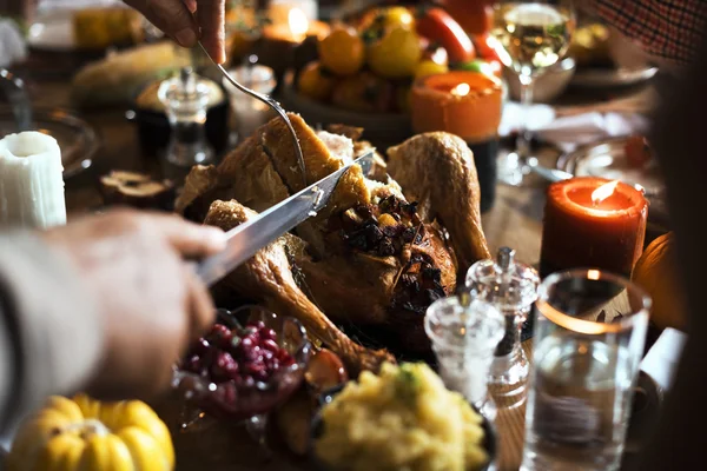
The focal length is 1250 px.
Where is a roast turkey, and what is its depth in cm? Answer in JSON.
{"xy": [355, 227], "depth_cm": 114.4}
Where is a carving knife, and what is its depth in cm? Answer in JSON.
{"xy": [273, 224], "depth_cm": 107.6}
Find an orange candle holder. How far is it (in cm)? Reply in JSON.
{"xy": [463, 118], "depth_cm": 134.5}
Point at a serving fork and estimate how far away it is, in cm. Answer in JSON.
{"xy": [268, 103], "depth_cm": 116.3}
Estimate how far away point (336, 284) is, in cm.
112.6
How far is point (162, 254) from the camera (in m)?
0.871
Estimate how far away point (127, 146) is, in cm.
156.5
